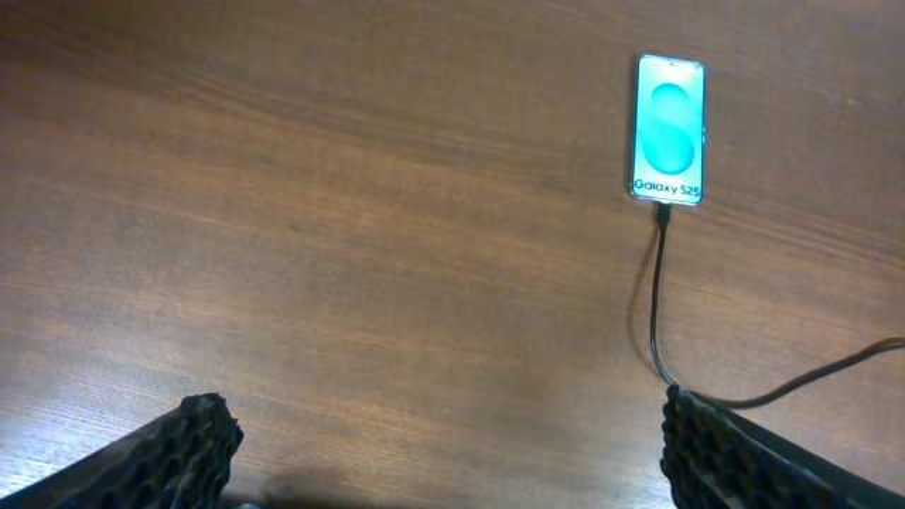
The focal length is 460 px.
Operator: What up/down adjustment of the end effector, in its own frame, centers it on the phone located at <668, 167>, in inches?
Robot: Down: 1.8 inches.
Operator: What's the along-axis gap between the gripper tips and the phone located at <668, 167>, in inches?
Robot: 14.1 inches.
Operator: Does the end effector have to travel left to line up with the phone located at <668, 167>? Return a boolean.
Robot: False
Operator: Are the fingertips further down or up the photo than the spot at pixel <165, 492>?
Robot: Up.
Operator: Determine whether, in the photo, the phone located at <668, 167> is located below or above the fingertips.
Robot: Above.
